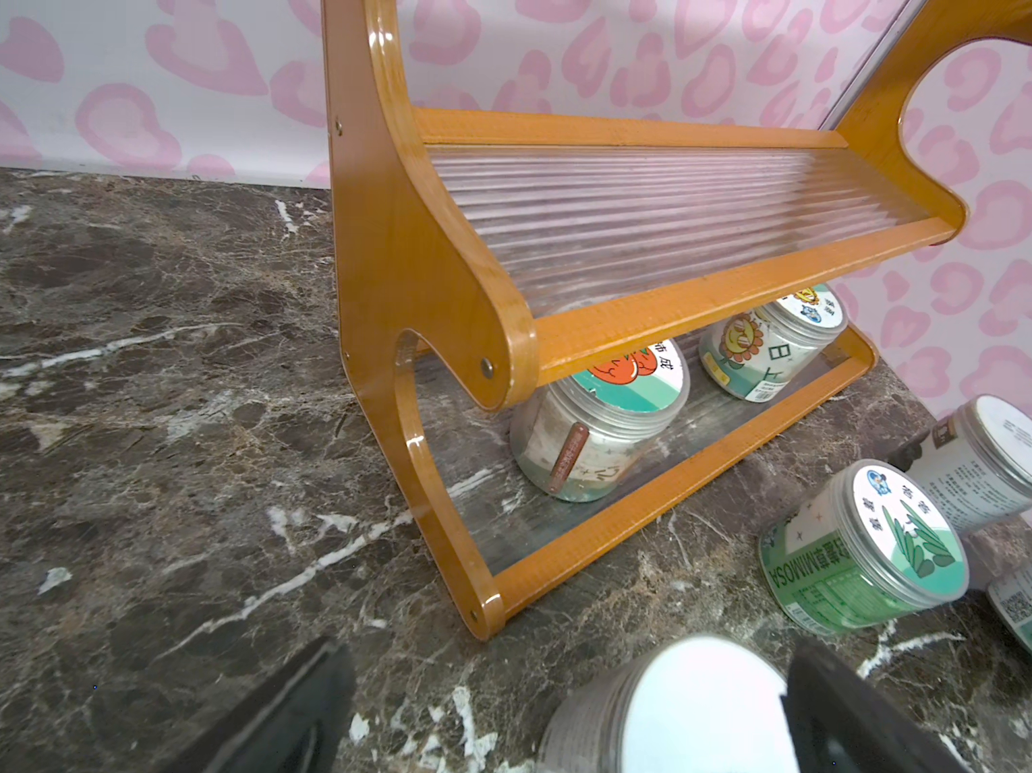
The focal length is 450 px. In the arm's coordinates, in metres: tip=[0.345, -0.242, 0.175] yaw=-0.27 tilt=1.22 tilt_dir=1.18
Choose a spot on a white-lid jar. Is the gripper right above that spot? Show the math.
White-lid jar: at (590, 419)
Where the gripper would land: (455, 756)
Gap right in the picture ≈ 0.035 m
Gap up in the picture ≈ 0.121 m
Picture right, in the arm's axes = (cos(yaw), sin(yaw)) = (cos(-0.27), sin(-0.27)) = (0.964, -0.267)
Picture up, in the arm's axes = (-sin(yaw), cos(yaw)) = (0.267, 0.964)
Move = gap right × picture right + gap up × picture up = 0.035 × (0.964, -0.267) + 0.121 × (0.267, 0.964) = (0.066, 0.107) m
Goal = tip + move = (0.345, -0.242) + (0.066, 0.107) = (0.411, -0.135) m
Length of the move = √(0.066² + 0.107²) = 0.126 m
Lined up (within 0.02 m)? 0.126 ≥ 0.02, so no
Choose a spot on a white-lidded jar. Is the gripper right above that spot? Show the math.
White-lidded jar: at (991, 464)
Where the gripper would land: (455, 756)
Gap right in the picture ≈ 0.361 m
Gap up in the picture ≈ 0.167 m
Picture right, in the arm's axes = (cos(yaw), sin(yaw)) = (cos(-0.27), sin(-0.27)) = (0.964, -0.267)
Picture up, in the arm's axes = (-sin(yaw), cos(yaw)) = (0.267, 0.964)
Move = gap right × picture right + gap up × picture up = 0.361 × (0.964, -0.267) + 0.167 × (0.267, 0.964) = (0.393, 0.065) m
Goal = tip + move = (0.345, -0.242) + (0.393, 0.065) = (0.738, -0.177) m
Length of the move = √(0.393² + 0.065²) = 0.398 m
Lined up (within 0.02 m)? 0.398 ≥ 0.02, so no
